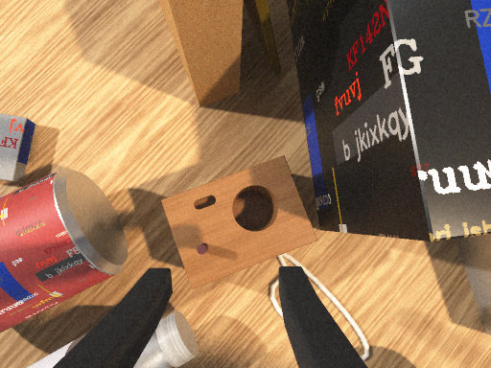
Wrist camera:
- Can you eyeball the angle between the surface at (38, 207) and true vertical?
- 70 degrees
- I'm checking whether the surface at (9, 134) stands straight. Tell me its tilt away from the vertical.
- 77 degrees
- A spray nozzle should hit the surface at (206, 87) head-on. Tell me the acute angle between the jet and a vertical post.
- 90 degrees
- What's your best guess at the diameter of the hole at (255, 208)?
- 1 inch
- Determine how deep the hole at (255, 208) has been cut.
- 1 inch
